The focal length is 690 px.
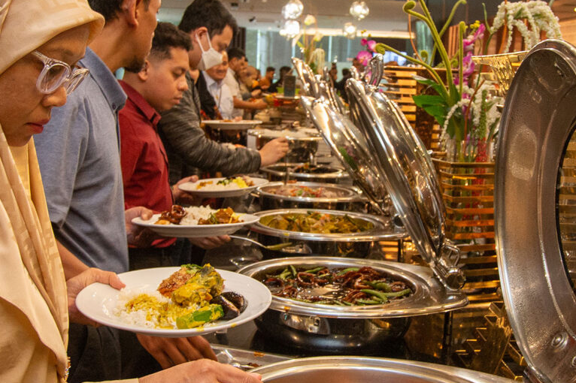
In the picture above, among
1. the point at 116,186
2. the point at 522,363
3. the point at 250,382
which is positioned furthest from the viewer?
the point at 116,186

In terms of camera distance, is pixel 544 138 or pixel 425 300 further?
pixel 425 300

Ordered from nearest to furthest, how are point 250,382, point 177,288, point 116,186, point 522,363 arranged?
point 250,382, point 522,363, point 177,288, point 116,186

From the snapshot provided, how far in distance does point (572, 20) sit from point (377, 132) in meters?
8.75

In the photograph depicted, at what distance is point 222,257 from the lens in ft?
8.83

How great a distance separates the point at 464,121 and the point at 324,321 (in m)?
0.75

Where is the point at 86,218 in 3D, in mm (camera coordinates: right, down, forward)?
(-584, 78, 2062)

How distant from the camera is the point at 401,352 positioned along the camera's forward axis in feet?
5.86

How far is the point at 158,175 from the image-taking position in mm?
2968

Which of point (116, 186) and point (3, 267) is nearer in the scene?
point (3, 267)

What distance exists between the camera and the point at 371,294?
76.2 inches

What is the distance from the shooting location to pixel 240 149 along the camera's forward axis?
13.8ft

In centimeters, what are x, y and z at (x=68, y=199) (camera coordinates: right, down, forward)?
(-60, 2, 193)

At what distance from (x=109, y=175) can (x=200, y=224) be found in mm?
561

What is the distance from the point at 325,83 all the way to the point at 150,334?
1814 mm

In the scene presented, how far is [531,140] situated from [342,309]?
649mm

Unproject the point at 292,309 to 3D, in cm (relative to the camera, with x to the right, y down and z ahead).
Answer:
(1, 29, 168)

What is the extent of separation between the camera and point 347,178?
16.6 ft

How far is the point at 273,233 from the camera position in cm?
259

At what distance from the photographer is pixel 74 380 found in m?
1.94

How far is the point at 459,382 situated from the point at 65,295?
76cm

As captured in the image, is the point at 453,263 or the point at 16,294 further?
the point at 453,263

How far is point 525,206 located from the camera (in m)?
1.24
